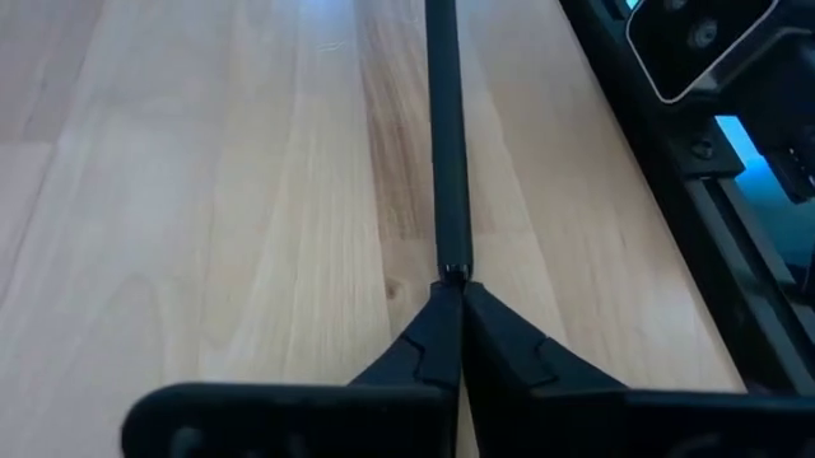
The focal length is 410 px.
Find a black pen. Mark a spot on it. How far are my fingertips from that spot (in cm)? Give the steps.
Where the fingertips would meet: pixel (449, 304), depth ≈ 11.0 cm
Black pen: pixel (442, 127), depth ≈ 13.6 cm
Forward = object depth − fingertip depth = 13.6 − 11.0 = 2.6 cm
Right of the fingertips ≈ 0.0 cm
Down from the fingertips ≈ -5.4 cm
Distance = √(forward² + right² + down²) = √(2.6² + 0.0² + (-5.4)²) = 6.0 cm
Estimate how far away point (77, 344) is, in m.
0.102
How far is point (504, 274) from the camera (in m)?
0.122
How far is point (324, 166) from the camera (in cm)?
13.3
